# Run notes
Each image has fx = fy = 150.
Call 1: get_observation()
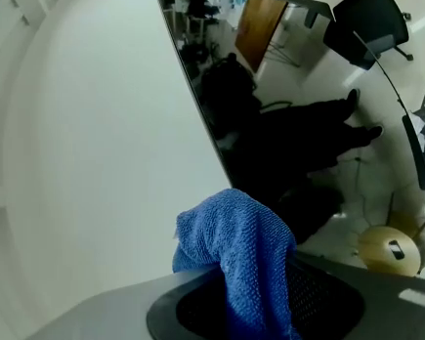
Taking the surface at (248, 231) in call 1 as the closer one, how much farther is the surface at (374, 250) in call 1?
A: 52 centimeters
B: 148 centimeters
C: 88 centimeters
A: 52 centimeters
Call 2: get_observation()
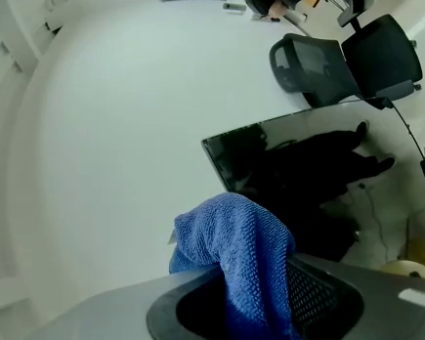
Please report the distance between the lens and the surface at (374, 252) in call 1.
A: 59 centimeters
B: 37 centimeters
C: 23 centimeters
A: 59 centimeters
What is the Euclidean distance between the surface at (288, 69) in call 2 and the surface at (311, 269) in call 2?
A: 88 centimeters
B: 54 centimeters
A: 88 centimeters
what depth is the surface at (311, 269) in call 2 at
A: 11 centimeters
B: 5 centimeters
B: 5 centimeters
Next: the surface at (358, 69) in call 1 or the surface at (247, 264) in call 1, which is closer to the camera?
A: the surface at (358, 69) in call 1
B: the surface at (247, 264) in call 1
B: the surface at (247, 264) in call 1
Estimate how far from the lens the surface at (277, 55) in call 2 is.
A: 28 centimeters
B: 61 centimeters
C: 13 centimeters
B: 61 centimeters
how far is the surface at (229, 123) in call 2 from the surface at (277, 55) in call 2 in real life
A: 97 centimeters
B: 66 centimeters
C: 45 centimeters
C: 45 centimeters
